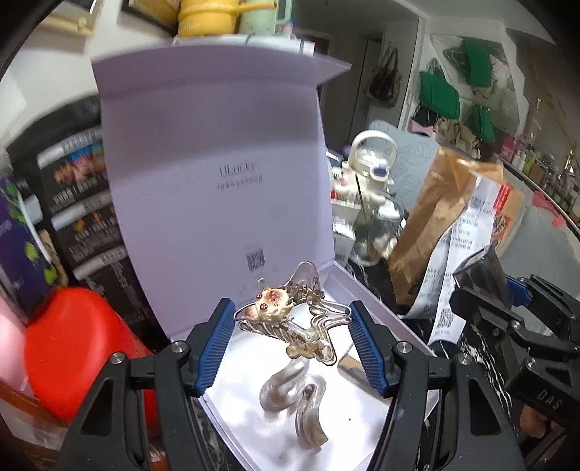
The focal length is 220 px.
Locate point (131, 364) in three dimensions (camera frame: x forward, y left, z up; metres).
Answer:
(0.061, 0.061, -0.047)

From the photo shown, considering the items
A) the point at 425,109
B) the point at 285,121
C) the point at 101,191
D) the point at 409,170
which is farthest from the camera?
the point at 425,109

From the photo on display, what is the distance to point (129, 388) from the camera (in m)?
0.05

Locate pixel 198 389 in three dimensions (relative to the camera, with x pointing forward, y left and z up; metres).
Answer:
(0.060, 0.031, -0.050)

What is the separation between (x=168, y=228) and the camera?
0.16 metres

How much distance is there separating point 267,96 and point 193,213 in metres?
0.13

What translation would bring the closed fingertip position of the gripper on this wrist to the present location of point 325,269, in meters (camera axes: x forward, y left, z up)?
(0.154, -0.048, 0.003)

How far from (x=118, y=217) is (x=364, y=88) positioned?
3.02 m

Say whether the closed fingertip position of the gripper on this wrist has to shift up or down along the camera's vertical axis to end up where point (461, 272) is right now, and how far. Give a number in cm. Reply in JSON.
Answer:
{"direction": "up", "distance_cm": 1.8}

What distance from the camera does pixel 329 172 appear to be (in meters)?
0.37

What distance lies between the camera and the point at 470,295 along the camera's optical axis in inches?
3.66

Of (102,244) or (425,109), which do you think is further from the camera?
(425,109)

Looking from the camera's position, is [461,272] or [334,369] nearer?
[461,272]

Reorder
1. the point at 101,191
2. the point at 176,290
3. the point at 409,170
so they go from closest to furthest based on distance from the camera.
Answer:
the point at 101,191 < the point at 176,290 < the point at 409,170

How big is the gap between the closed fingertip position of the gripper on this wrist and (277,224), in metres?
0.11

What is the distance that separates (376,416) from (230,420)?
0.529 ft

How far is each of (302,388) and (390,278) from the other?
0.25 meters

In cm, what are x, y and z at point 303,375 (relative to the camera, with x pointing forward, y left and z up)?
(19.1, -1.4, -12.8)

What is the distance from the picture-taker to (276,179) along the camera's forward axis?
20.8 cm

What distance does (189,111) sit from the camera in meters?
0.14

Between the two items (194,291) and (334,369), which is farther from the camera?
(334,369)

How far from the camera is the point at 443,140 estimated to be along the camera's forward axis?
1.57 m

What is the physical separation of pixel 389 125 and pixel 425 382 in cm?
84.4

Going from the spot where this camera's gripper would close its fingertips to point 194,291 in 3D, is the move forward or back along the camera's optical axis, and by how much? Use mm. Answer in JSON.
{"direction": "forward", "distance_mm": 56}

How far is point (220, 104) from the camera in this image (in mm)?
157

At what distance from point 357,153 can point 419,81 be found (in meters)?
1.66

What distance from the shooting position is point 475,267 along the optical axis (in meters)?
0.09
